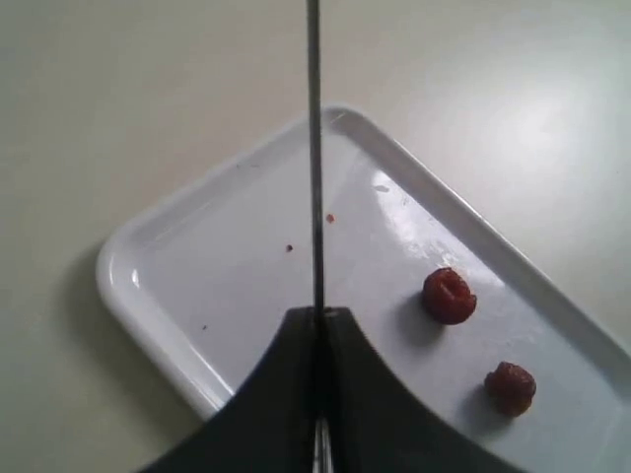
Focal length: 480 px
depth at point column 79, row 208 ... 23.6 centimeters.
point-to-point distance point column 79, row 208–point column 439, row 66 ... 28.3 centimeters.
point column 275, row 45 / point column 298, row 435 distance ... 31.0 centimeters.
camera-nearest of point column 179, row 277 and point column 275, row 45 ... Point column 179, row 277.
